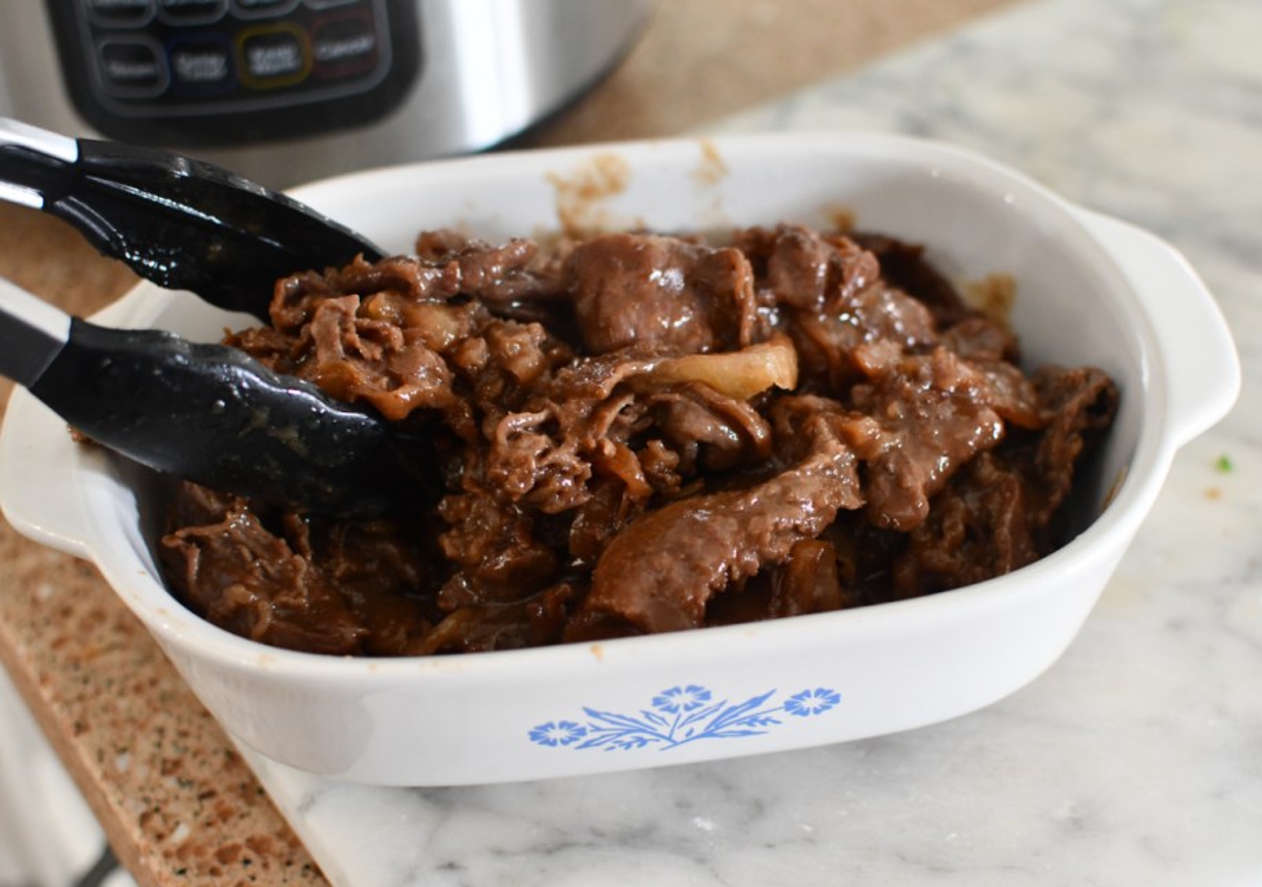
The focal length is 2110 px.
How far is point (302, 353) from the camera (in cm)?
51.4
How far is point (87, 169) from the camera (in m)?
0.490
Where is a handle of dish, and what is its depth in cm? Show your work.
Pixel: (1176, 325)
Endpoints: (1127, 223), (1218, 419)
Apparent size = √((1218 − 1127)² + (419 − 223)²) = 216 px
Actual size ≈ 5.4 cm
Depth = focal length × actual size ÷ apparent size = 2110 × 5.4 ÷ 216 = 52.8 cm
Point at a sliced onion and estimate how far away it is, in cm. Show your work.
Pixel: (735, 368)
Endpoints: (648, 375), (796, 364)
Apparent size = √((796 − 648)² + (375 − 364)²) = 148 px
Actual size ≈ 3.7 cm
Depth = focal length × actual size ÷ apparent size = 2110 × 3.7 ÷ 148 = 52.8 cm
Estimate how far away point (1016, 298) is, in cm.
58.5
